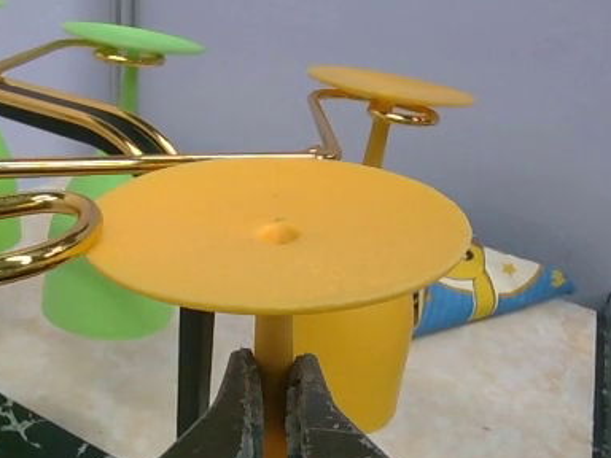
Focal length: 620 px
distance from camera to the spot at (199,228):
4.8 inches.
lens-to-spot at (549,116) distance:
29.2 inches.
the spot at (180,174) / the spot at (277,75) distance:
28.8 inches.
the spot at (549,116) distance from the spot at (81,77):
24.2 inches.
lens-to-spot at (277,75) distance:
33.6 inches.
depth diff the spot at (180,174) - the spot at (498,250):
-26.2 inches.
